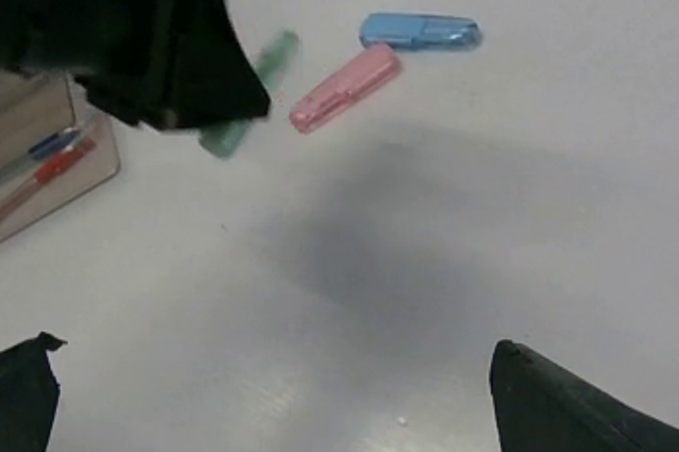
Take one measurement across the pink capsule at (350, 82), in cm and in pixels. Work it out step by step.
Actual size ~ 8.5 cm
Edges: (291, 122), (395, 54)
Size in pixels = sqrt((395 - 291)**2 + (122 - 54)**2) = 124 px
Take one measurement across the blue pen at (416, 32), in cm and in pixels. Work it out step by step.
Actual size ~ 8.3 cm
Edges: (361, 32), (480, 32)
Size in pixels = 480 - 361 = 119 px
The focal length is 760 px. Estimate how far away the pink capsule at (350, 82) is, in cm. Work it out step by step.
Depth = focal length * actual size / size in pixels = 760 * 8.5 / 124 = 52.1 cm
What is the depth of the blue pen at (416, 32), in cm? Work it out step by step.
Depth = focal length * actual size / size in pixels = 760 * 8.3 / 119 = 53.0 cm
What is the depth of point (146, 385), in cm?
48.8
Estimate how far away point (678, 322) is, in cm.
37.8
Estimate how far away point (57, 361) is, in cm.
52.7
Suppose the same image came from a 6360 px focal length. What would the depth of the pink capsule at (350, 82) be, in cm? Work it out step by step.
Depth = focal length * actual size / size in pixels = 6360 * 8.5 / 124 = 436.0 cm
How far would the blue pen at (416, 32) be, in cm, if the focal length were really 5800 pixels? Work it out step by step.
Depth = focal length * actual size / size in pixels = 5800 * 8.3 / 119 = 404.5 cm
